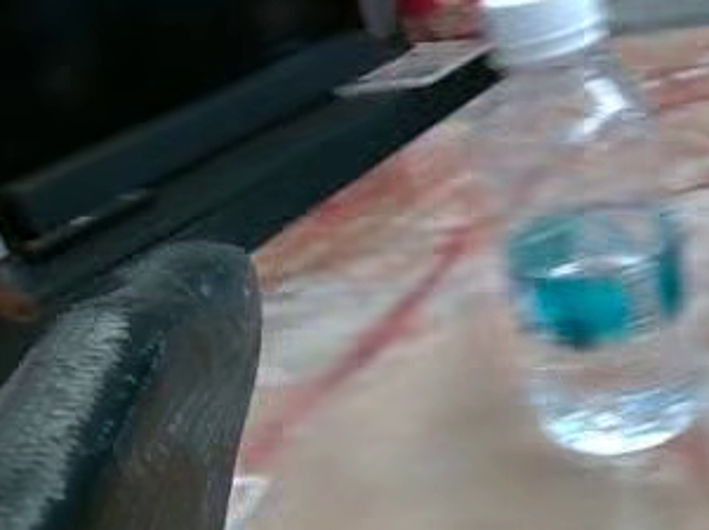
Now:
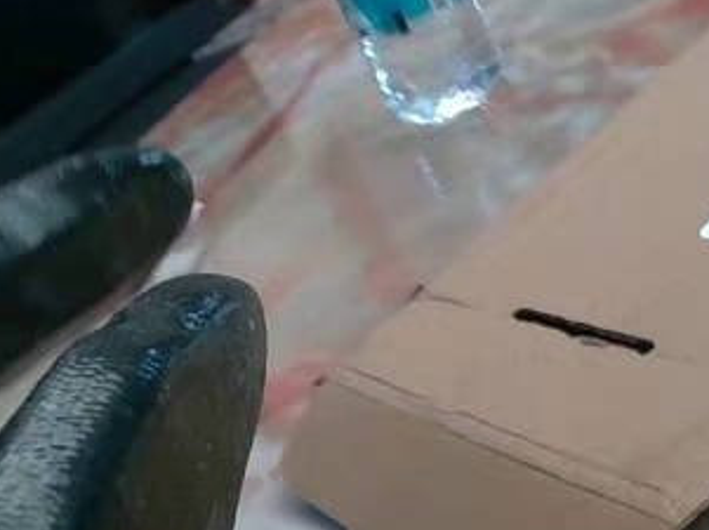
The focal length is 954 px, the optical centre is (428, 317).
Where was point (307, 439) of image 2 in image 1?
out of view
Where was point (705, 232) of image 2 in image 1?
out of view
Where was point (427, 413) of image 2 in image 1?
out of view
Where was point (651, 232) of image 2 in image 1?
out of view
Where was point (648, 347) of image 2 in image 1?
out of view
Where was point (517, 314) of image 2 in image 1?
out of view
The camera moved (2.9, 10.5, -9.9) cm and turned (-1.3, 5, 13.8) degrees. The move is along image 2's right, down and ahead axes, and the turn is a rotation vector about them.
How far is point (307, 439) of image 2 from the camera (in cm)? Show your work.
In image 1: out of view, so can't triangulate
Depth ≈ 23.5 cm
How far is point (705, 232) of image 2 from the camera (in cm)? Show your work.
In image 1: out of view, so can't triangulate
Depth ≈ 22.1 cm
